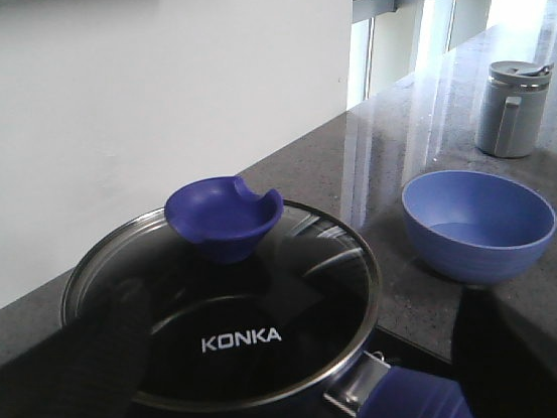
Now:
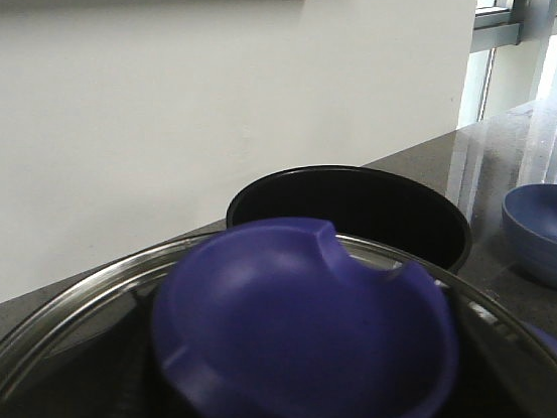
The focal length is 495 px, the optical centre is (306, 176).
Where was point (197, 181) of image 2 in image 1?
[53, 218]
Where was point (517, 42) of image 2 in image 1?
[394, 9]
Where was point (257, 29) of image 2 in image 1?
[103, 27]
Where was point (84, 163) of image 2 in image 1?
out of view
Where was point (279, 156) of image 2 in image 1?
[155, 170]
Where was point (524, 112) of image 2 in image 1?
[408, 84]
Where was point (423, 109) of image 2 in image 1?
[311, 94]
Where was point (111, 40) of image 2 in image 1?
out of view
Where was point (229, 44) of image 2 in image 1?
[68, 49]
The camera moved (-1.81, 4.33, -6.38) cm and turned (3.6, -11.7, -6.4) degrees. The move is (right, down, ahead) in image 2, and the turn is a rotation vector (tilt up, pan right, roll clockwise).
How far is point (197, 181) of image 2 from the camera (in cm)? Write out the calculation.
Match in image 1: (53, 218)
Lens distortion: small
Corrected for the turn = (53, 218) rotated by (-3.6, 11.7, 6.4) degrees = (164, 224)
Disparity in y = 224 - 181 = 43 px
Pixels from centre = 224 - 176 = 48 px
Depth = (focal length × move down - pixels from centre × move ahead) / disparity = (495 × 4.33 - 48 × (-6.38)) / 43 = (2143.35 - (-306.24)) / 43 = 2449.59 / 43 = 57.0 cm
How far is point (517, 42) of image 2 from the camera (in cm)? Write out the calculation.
Match in image 1: (394, 9)
Lens distortion: small
Corrected for the turn = (394, 9) rotated by (-3.6, 11.7, 6.4) degrees = (518, 51)
Disparity in y = 51 - 42 = 9 px, too small to triangulate
Depth by eye ≈ 161.5 cm
